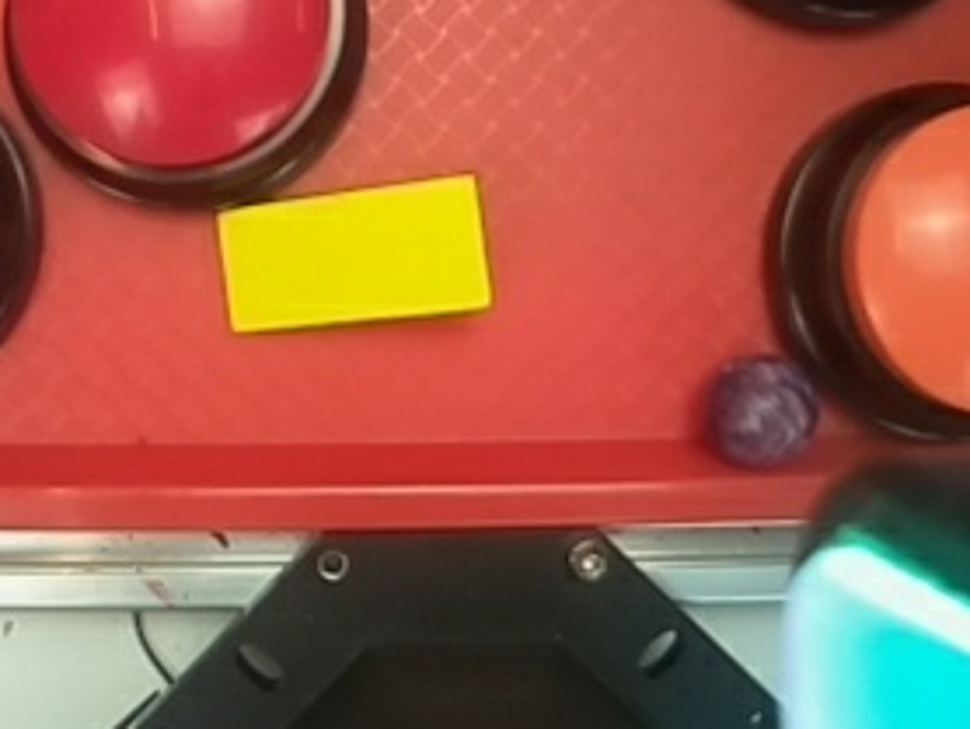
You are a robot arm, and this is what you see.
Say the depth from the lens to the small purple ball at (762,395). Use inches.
~10.4 inches
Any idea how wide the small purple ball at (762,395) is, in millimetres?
~25 millimetres
